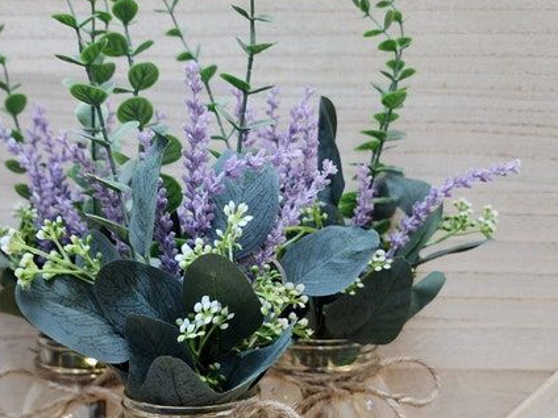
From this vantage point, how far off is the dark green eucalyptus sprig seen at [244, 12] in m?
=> roughly 0.700 metres
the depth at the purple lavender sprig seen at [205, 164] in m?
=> roughly 0.661 metres
